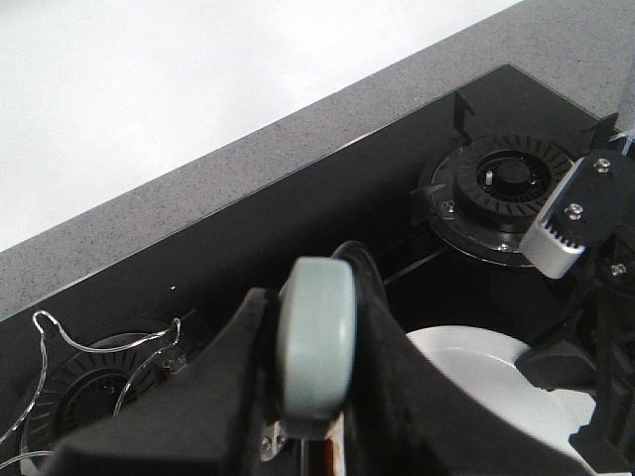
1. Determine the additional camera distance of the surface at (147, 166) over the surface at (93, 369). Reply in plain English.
19.8 centimeters more distance.
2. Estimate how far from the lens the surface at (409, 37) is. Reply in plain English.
Roughly 66.7 centimeters from the viewpoint.
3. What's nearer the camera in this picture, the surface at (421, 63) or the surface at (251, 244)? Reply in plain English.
Pretty sure it's the surface at (251, 244).
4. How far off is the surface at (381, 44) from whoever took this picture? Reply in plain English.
65.0 centimeters.
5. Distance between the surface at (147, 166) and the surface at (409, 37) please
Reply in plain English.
They're about 38.6 centimeters apart.
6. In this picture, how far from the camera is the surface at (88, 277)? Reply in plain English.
I'd estimate 52.5 centimeters.
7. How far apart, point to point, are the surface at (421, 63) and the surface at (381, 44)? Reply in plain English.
Estimated: 6.7 centimeters.
